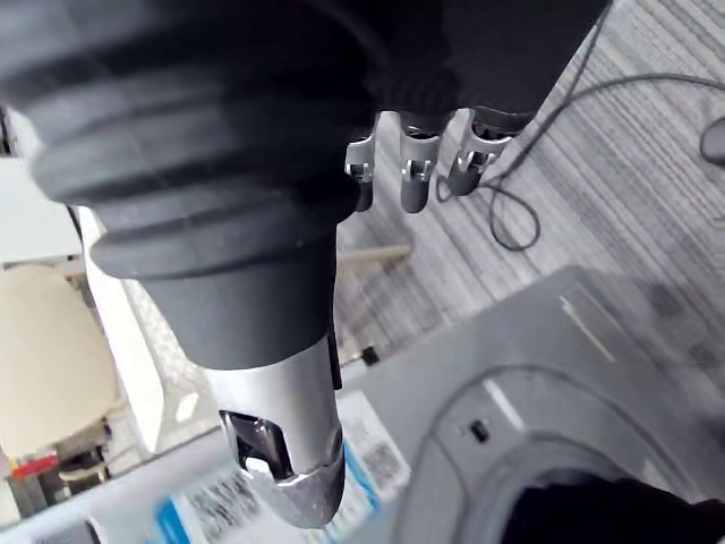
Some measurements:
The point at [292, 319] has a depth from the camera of 6 cm.
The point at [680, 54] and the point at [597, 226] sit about 24 cm from each other.
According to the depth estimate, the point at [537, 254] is 60 cm from the camera.
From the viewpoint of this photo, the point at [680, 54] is 43 cm away.
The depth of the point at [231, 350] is 6 cm.
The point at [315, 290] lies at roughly 7 cm from the camera.
